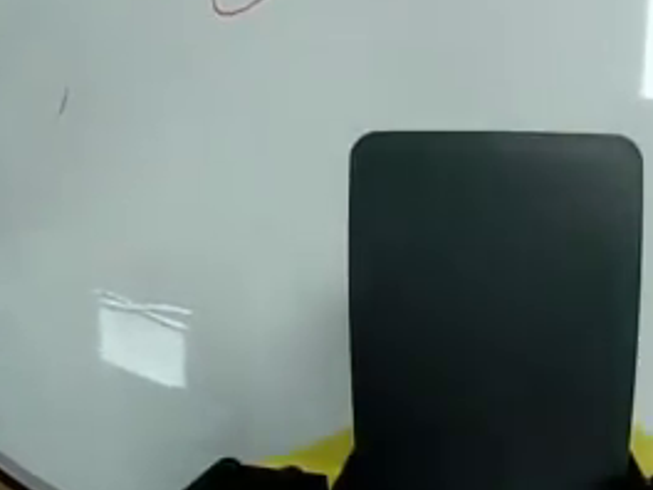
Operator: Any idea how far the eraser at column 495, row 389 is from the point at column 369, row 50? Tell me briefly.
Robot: Close to 16.1 cm.
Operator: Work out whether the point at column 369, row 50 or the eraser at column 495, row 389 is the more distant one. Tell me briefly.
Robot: The point at column 369, row 50 is further.
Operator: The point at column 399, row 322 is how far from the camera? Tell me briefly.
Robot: It's about 8.4 cm away.
